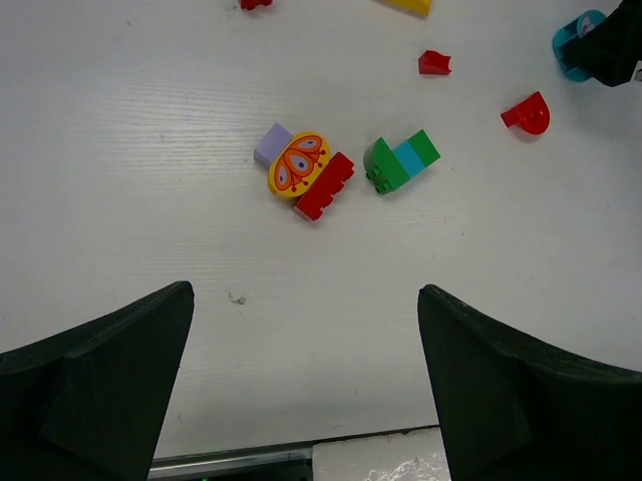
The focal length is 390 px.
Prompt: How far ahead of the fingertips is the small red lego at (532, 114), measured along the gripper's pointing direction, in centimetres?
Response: That'd be 28 centimetres.

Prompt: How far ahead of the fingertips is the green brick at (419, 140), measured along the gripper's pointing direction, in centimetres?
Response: That'd be 22 centimetres.

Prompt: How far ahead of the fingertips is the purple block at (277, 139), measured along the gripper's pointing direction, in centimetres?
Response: That'd be 20 centimetres.

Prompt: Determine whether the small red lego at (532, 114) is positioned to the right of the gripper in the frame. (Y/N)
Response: Y

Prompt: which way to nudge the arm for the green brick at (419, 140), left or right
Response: Confirmed: right.

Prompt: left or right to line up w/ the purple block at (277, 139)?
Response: Going by the photo, left.

